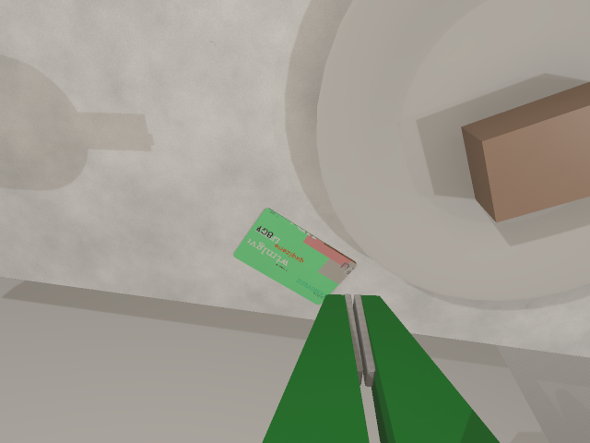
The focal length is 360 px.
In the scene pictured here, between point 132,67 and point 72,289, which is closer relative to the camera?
point 132,67

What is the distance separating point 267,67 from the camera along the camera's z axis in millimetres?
223

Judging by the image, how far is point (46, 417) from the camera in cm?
53.2

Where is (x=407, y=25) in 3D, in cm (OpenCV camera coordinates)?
(6.2, -10.8, 19.8)

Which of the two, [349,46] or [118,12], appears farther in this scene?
[118,12]

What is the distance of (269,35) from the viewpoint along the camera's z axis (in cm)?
21.5

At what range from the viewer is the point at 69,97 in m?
0.242

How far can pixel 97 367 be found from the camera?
24.17 inches

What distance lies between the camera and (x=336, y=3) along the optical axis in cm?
20.5

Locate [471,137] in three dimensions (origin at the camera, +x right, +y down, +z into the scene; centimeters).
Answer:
(10.5, -4.9, 21.3)

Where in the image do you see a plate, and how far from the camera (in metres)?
[417, 144], 0.234 metres

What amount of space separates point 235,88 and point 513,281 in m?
0.236

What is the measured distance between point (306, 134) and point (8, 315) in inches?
29.93

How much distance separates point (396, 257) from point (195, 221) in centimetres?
15.4

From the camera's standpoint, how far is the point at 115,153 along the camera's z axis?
0.258m

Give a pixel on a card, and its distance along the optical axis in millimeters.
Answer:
(293, 257), 286 millimeters

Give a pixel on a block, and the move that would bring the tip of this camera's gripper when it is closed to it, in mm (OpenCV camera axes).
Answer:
(531,155), offset (111, -63, 77)

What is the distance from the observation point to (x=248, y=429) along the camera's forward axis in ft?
1.800

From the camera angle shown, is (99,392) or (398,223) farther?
(99,392)

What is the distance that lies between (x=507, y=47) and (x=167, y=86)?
20.7 centimetres
